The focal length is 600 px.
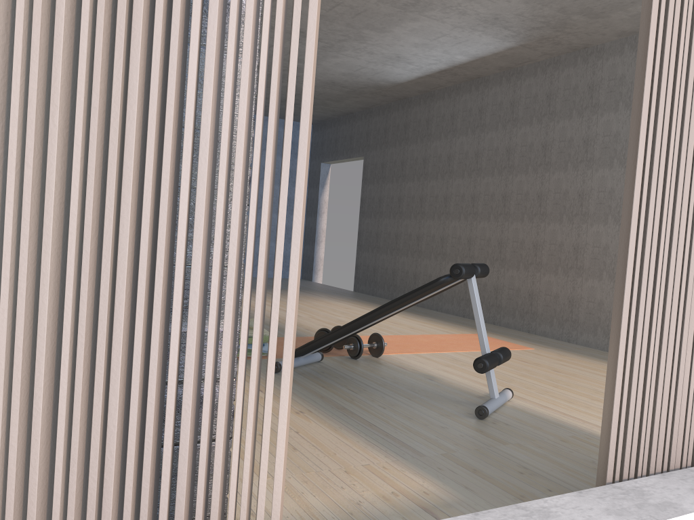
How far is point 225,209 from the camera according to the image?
1.04 meters

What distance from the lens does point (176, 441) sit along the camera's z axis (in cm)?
152

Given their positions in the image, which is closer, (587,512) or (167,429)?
(167,429)

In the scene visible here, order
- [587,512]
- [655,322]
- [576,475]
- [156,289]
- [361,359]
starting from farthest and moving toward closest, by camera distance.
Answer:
[361,359] → [576,475] → [655,322] → [587,512] → [156,289]

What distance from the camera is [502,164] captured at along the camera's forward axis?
6.51m

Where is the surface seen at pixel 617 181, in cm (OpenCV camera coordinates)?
(237, -69, 527)

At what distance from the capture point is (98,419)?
0.94 metres

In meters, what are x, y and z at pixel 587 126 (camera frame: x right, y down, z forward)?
(2.23, -1.23, 5.57)

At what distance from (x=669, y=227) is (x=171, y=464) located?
139 centimetres

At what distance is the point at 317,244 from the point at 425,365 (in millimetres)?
6491

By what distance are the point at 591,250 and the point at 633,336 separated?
414cm

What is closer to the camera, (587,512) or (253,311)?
(587,512)

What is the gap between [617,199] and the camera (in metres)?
5.27

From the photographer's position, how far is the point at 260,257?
3.47ft

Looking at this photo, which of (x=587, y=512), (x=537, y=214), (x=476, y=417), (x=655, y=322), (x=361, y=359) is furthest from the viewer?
(x=537, y=214)

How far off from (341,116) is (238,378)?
29.7 ft

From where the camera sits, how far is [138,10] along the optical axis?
928 mm

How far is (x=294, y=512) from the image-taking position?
1.82 metres

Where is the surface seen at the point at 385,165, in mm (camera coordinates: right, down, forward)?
(546, -1347, 8566)

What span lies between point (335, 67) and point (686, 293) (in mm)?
5822

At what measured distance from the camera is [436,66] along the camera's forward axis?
21.5 ft

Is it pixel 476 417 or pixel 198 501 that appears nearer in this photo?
pixel 198 501

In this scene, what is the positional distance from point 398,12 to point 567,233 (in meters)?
2.56
